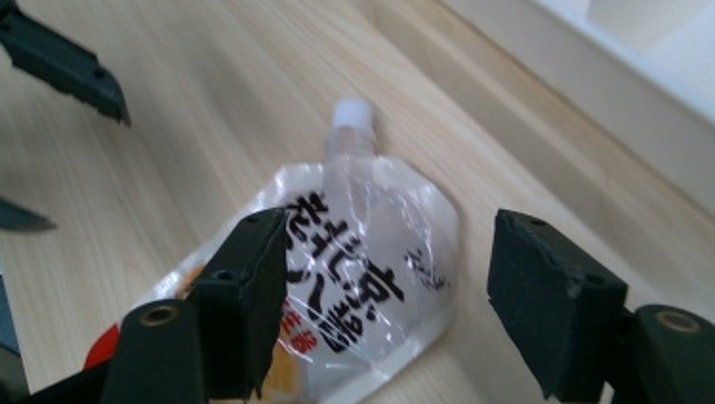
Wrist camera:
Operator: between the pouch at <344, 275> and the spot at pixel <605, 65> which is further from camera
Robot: The pouch at <344, 275>
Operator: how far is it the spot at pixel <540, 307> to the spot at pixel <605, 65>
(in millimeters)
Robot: 78 millimetres
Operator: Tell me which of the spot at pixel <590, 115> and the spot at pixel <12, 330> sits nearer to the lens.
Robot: The spot at pixel <590, 115>
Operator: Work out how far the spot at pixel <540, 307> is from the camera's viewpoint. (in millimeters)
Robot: 80 millimetres
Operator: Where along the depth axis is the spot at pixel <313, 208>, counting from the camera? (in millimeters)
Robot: 162 millimetres
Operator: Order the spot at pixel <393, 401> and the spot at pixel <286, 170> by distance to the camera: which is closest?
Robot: The spot at pixel <393, 401>
